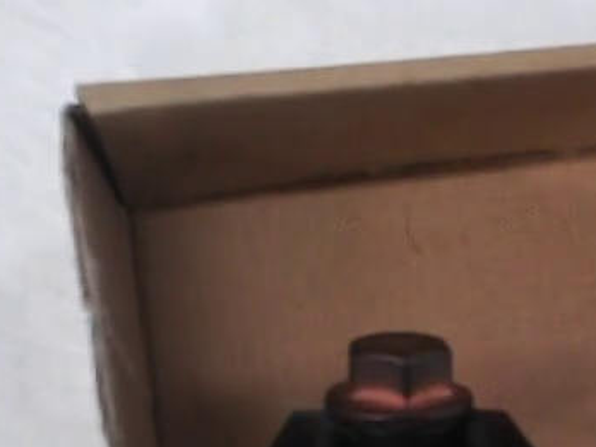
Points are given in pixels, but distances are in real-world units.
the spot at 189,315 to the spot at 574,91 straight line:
8.2 cm
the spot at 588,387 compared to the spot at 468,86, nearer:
the spot at 468,86
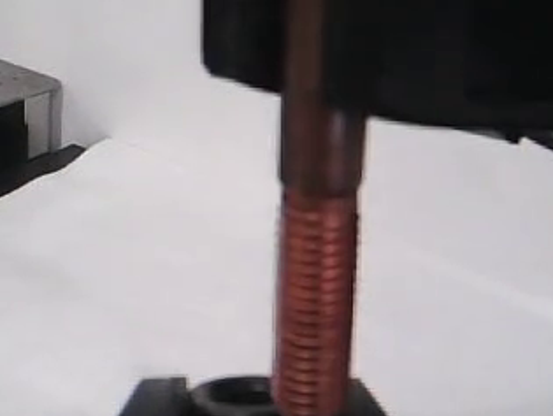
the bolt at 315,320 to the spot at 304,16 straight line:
3.3 cm
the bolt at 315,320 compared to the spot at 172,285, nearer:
the bolt at 315,320
